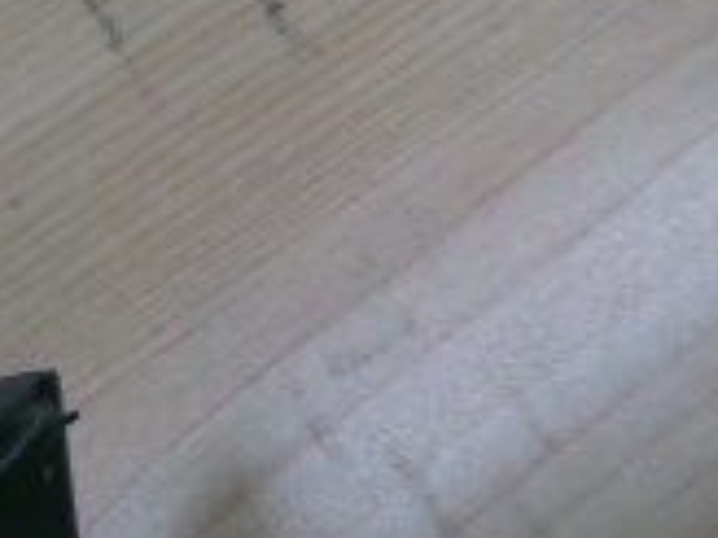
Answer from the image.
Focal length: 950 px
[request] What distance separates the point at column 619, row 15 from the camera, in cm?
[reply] 12.9
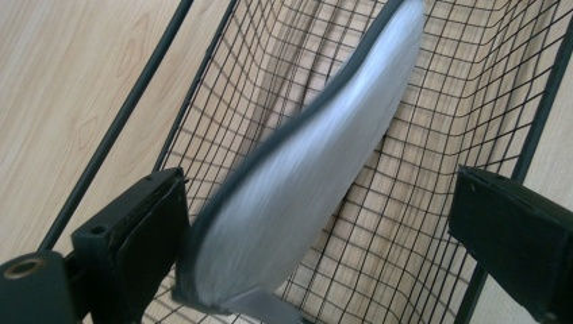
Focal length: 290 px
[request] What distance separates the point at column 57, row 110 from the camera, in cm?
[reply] 25.8
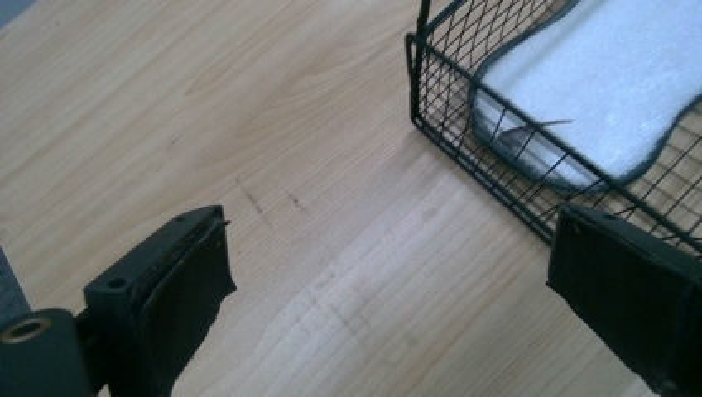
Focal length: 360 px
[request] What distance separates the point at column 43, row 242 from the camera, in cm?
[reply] 23.7
